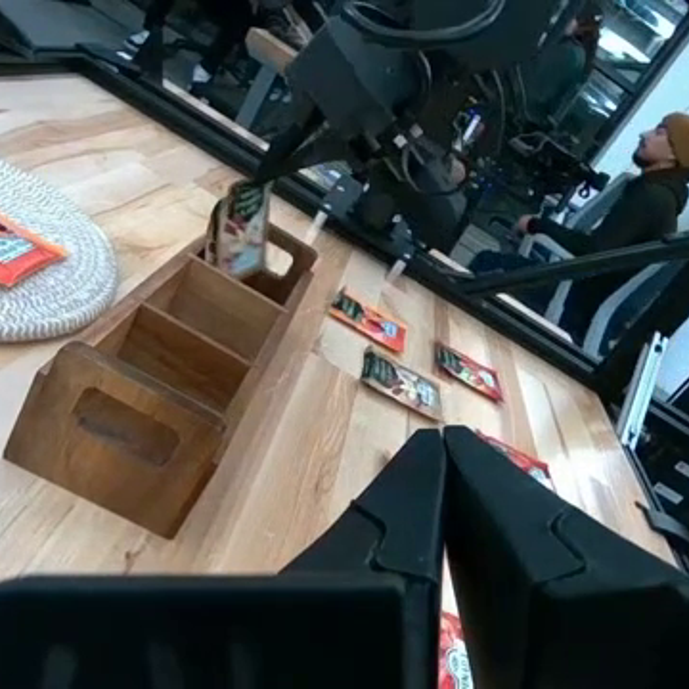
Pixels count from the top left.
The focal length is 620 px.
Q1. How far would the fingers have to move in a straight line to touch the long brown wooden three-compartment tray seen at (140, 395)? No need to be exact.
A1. 16cm

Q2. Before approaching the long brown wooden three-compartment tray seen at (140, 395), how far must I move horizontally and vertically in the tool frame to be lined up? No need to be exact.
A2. left: 11cm, down: 4cm

